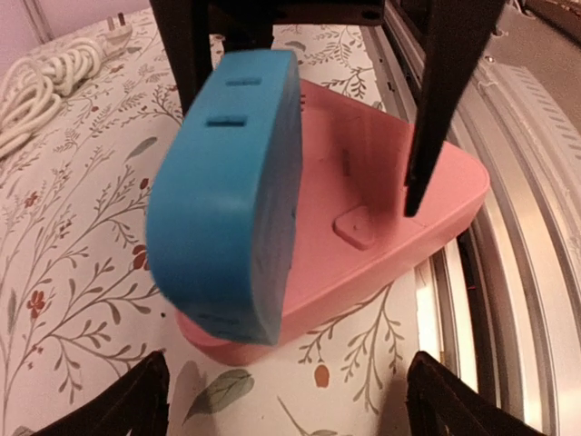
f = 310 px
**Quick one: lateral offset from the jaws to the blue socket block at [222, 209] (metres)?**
Something like 0.009 m to the left.

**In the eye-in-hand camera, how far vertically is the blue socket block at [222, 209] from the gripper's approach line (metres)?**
The blue socket block at [222, 209] is 0.071 m up.

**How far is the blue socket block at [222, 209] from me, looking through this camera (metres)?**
The camera is 0.039 m from the blue socket block at [222, 209].

